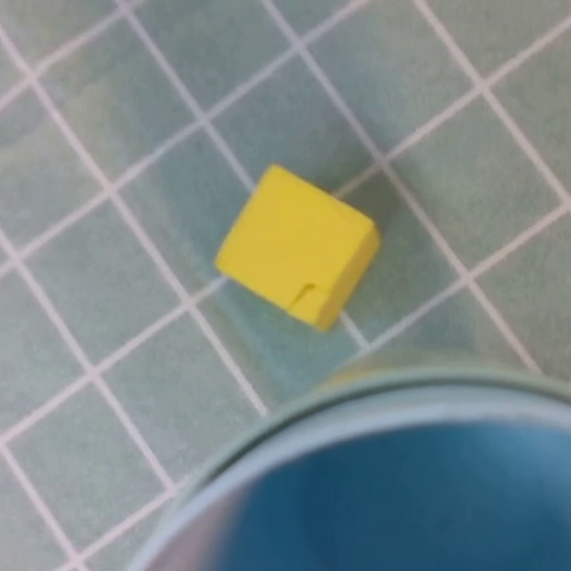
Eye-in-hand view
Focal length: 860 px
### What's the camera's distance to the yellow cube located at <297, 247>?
Along the camera's viewing axis, the yellow cube located at <297, 247> is 9.7in out.

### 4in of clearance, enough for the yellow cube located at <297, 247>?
Yep

